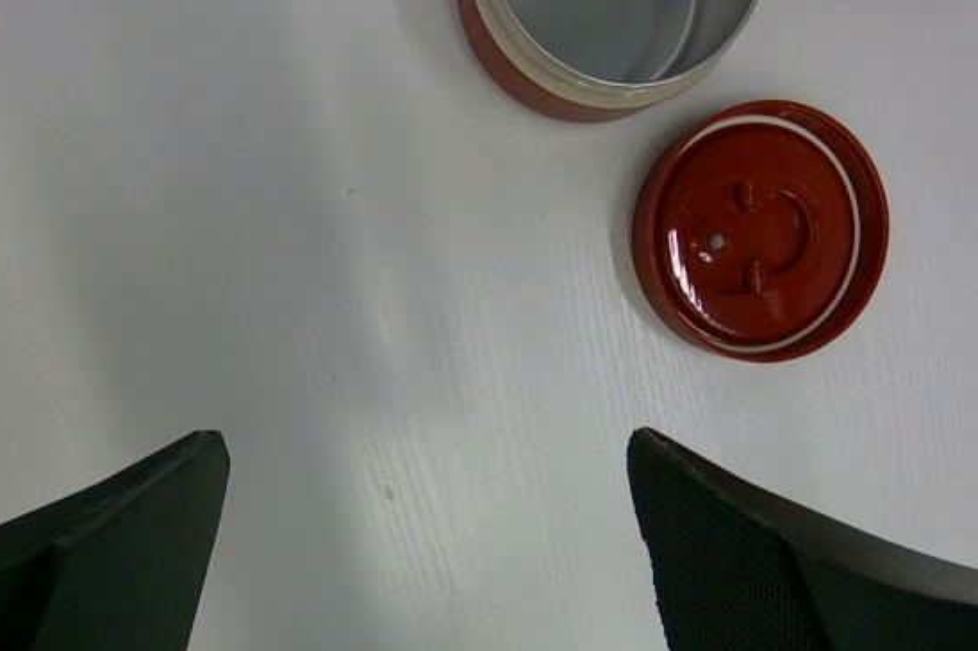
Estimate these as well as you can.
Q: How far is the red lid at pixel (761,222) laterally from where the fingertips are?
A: My estimate is 15.7 centimetres right.
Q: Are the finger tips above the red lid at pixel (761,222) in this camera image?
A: No.
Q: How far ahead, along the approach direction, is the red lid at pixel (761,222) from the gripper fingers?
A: Something like 17.5 centimetres.
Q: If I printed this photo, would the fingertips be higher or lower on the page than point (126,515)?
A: The fingertips are higher in the photo.
